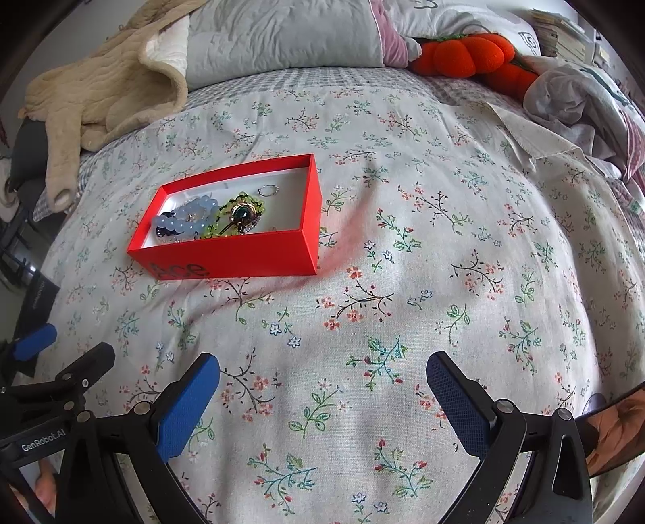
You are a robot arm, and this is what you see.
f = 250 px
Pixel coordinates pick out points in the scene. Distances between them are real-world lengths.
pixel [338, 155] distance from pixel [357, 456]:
12.2in
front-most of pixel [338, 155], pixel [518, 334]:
Pixel [518, 334]
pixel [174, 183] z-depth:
8.6in
